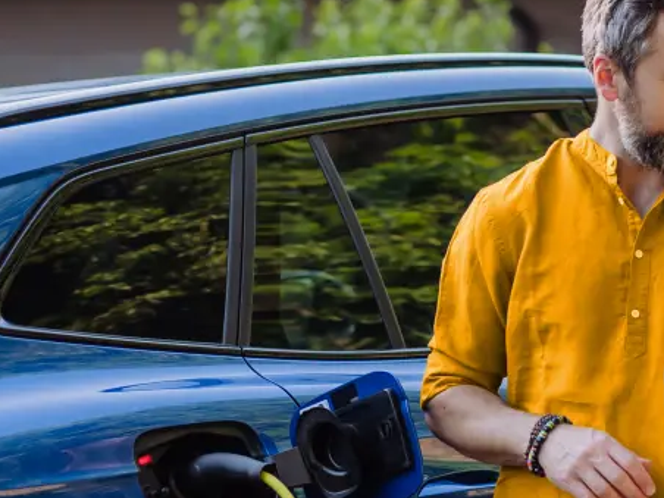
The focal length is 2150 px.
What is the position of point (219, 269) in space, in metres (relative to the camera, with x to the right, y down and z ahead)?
(-0.16, 0.03, 3.10)

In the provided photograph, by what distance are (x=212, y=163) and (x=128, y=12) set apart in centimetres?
1186

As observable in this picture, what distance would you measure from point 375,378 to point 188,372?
27 cm

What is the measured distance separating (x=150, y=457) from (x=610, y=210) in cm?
67

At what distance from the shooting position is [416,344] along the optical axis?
339 cm

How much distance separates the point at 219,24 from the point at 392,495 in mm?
6565

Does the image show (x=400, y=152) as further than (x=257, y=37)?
No

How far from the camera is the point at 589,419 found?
2.71 metres

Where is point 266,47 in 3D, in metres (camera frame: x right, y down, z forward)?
(-0.27, -0.83, 8.92)

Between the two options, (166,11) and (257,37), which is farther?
(166,11)

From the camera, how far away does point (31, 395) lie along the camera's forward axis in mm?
2725

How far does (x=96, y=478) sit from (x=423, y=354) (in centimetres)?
82

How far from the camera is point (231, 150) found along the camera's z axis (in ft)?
10.3

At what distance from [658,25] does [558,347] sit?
0.43m

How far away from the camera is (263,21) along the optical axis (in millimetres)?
8980

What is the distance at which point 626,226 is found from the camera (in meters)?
2.73

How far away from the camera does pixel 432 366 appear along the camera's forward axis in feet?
9.40

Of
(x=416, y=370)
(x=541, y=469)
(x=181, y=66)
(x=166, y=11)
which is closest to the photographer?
(x=541, y=469)

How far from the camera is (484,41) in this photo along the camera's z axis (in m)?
9.26

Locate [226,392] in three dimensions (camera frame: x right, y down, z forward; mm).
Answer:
(-141, 194, 2902)

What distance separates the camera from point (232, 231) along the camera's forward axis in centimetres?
314

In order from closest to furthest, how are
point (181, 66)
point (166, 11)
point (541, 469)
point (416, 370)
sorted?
point (541, 469) < point (416, 370) < point (181, 66) < point (166, 11)
